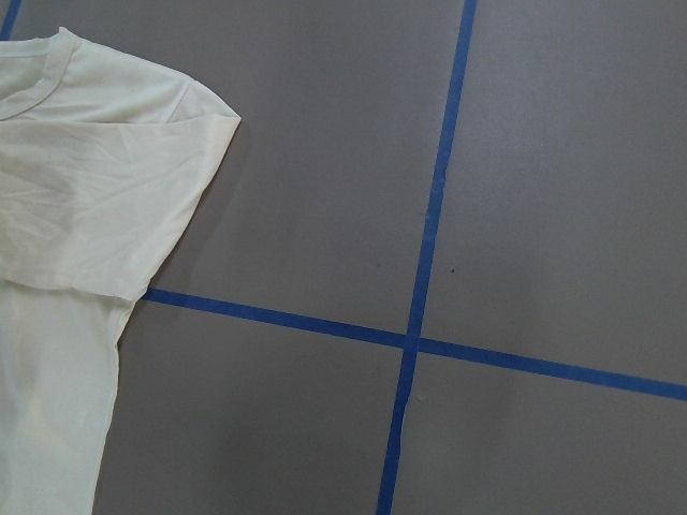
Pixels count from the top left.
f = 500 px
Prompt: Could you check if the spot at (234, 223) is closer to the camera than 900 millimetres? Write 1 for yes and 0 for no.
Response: 1

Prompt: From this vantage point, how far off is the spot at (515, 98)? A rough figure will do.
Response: 386 millimetres

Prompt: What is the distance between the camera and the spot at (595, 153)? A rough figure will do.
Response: 371 millimetres

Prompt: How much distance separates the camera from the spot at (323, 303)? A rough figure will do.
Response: 368 millimetres

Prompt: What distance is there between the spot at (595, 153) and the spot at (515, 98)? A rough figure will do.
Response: 73 millimetres

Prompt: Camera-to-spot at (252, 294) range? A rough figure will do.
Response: 374 millimetres

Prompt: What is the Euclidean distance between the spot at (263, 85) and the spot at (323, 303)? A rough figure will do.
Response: 187 millimetres

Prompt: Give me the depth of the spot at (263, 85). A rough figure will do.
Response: 408 millimetres

